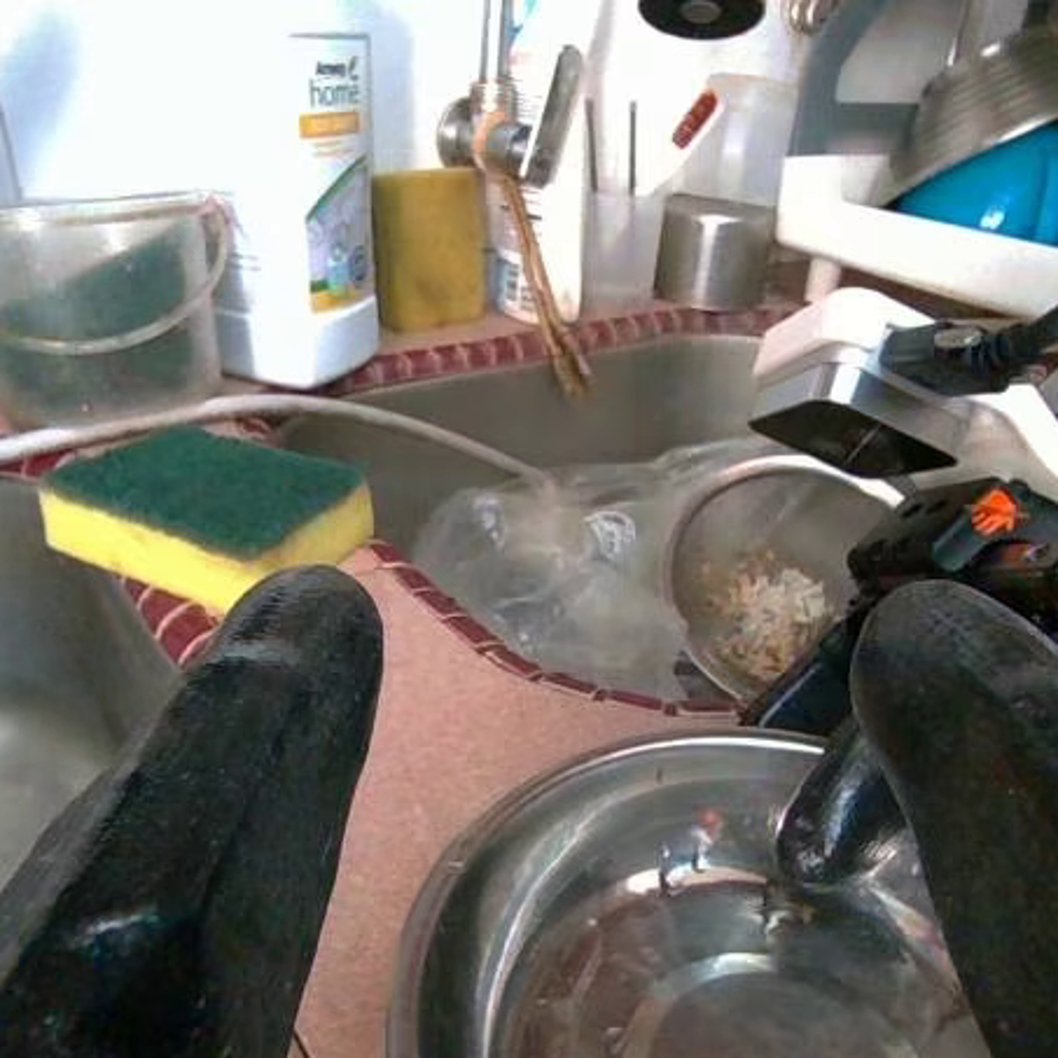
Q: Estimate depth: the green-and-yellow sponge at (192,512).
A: 31.3 centimetres
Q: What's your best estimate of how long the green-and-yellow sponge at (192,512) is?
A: 10.6 centimetres
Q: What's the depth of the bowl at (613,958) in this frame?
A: 19.5 centimetres
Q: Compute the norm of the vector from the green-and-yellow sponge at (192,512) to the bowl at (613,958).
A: 20.2 centimetres
